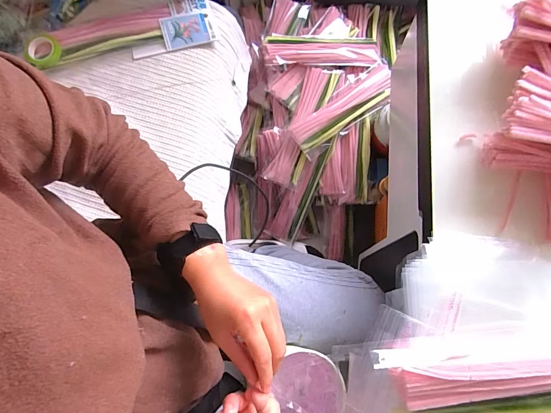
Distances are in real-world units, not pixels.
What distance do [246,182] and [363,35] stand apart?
529 mm

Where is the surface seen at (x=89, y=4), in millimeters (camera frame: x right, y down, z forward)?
(-385, -418, 676)

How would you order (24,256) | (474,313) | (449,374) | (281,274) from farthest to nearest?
(281,274) → (474,313) → (449,374) → (24,256)

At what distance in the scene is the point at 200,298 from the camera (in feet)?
1.04

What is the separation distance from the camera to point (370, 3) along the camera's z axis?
1004mm

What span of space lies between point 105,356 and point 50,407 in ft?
0.13

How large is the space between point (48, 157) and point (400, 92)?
789 mm

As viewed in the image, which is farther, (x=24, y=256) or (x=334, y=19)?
(x=334, y=19)

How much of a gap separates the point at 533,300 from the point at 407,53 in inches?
28.14

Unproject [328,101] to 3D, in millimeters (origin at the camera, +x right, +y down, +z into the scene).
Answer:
(131, -258, 805)

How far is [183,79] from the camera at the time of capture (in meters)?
0.63

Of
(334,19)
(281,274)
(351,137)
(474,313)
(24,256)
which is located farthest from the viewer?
(334,19)

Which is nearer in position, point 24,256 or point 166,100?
point 24,256

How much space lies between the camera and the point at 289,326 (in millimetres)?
450

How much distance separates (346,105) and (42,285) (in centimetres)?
74.1

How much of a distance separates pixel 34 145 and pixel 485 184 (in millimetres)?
453

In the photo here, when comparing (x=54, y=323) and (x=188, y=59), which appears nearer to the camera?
(x=54, y=323)

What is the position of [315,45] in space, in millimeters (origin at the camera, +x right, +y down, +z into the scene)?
(101, -410, 831)

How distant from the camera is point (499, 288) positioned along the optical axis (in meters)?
0.34

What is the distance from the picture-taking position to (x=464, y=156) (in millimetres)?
403

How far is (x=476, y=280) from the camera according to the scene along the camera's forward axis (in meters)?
0.34

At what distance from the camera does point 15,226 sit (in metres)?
0.20

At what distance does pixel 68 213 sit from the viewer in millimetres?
321
